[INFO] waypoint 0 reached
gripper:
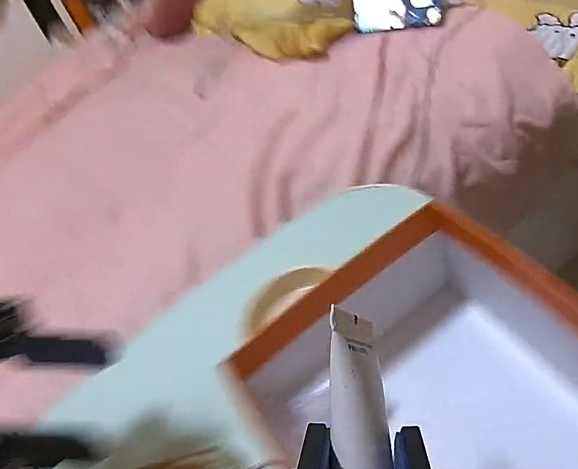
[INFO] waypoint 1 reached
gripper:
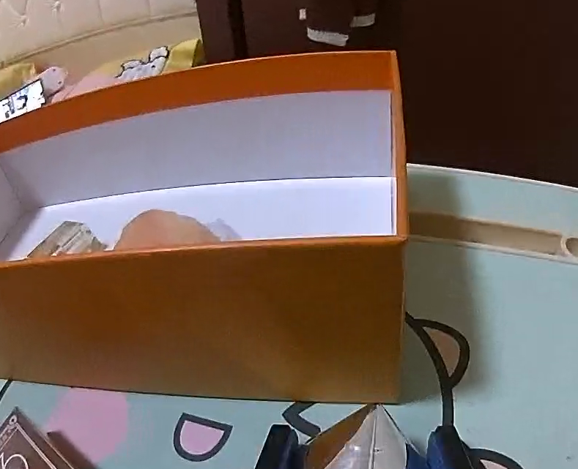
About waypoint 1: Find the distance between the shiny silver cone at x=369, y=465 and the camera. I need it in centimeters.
9.7 cm
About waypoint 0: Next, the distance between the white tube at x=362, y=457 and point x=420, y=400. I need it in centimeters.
12.3 cm
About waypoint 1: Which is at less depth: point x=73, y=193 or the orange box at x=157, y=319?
the orange box at x=157, y=319
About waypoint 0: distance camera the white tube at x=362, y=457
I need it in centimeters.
9.4 cm
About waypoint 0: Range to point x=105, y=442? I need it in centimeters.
26.5 cm
